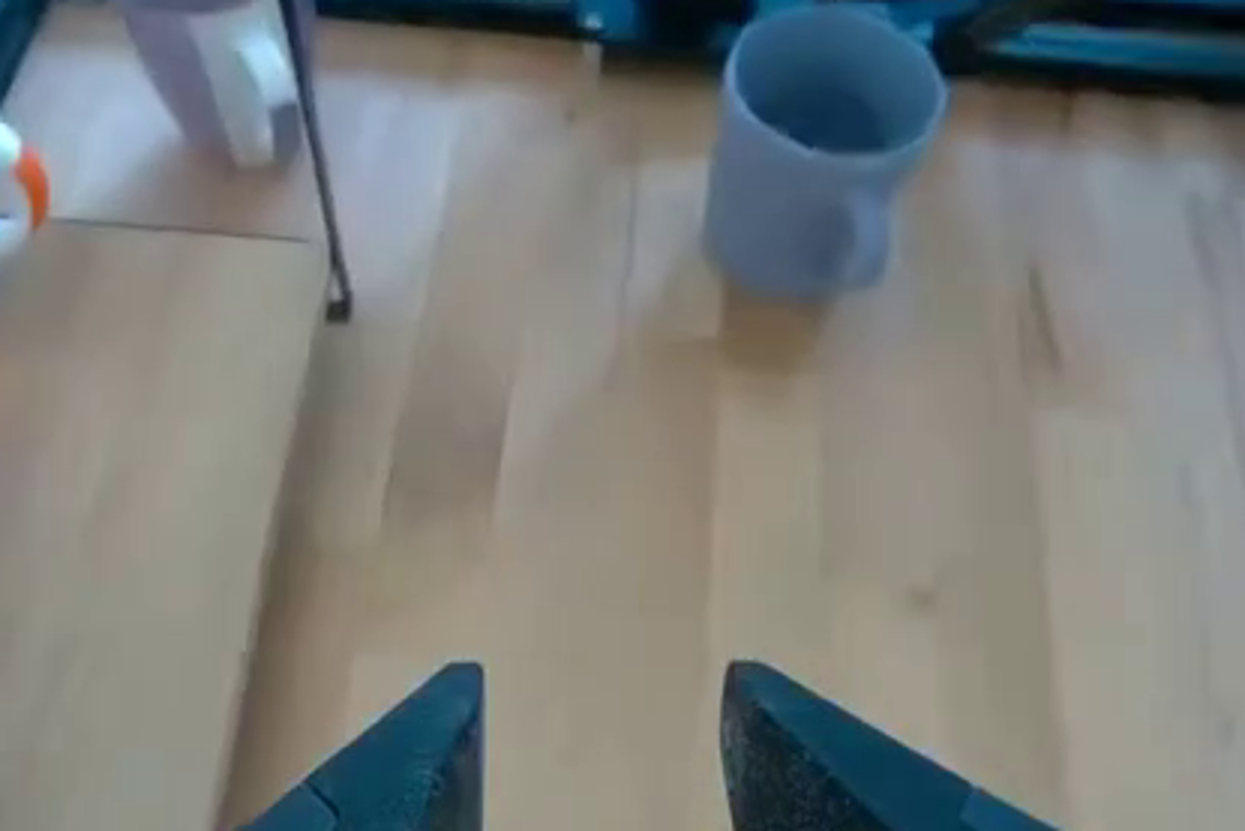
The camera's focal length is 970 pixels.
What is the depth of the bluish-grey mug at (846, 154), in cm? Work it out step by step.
True size ≈ 8.0 cm
Edge pixels: (718, 138), (917, 164)
Apparent size = √((917 - 718)² + (164 - 138)²) = 201 px
Depth = focal length × true size / apparent size = 970 × 8.0 / 201 = 38.6 cm
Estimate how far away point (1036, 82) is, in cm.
52.7
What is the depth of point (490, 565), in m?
0.408
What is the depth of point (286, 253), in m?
0.418
